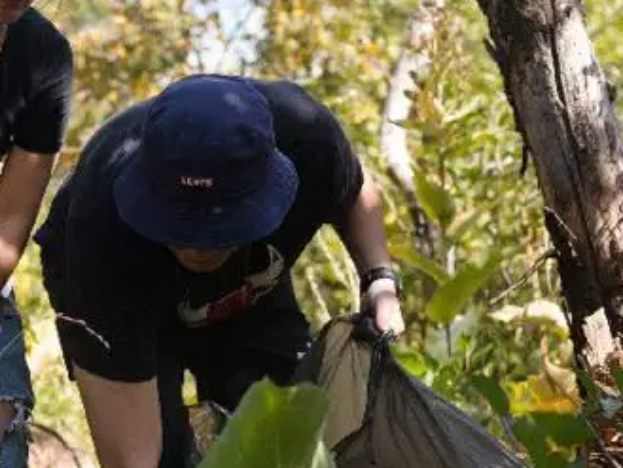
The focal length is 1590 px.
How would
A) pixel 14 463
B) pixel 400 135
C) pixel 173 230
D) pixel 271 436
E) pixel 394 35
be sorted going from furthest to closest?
pixel 394 35, pixel 400 135, pixel 14 463, pixel 173 230, pixel 271 436

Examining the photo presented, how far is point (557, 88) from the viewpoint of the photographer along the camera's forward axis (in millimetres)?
2937

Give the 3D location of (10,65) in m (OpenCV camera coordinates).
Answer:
(-0.57, -0.32, 2.99)

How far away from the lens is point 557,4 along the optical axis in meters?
2.93

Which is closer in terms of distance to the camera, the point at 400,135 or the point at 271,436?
the point at 271,436

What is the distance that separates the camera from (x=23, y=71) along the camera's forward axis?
9.89 feet

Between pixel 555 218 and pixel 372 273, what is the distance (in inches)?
14.4

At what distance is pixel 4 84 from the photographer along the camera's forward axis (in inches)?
118

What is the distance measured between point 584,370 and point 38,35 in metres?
1.20

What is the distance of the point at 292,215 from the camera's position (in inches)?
119

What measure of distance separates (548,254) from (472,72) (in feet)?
10.7

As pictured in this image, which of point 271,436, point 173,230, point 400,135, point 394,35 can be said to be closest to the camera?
point 271,436

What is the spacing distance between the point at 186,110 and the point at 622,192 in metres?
0.85

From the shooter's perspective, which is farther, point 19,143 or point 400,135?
point 400,135

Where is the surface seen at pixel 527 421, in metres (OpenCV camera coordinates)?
(0.36, 0.31, 2.71)

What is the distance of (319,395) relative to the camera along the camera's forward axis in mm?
2000

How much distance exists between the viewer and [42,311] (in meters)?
6.76

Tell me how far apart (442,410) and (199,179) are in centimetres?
74

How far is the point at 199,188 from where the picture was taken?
8.40 feet

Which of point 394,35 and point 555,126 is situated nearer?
point 555,126

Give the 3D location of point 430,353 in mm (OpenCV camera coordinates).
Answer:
(339, 341, 4591)

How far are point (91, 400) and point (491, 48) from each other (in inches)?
38.9

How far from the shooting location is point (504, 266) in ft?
17.6
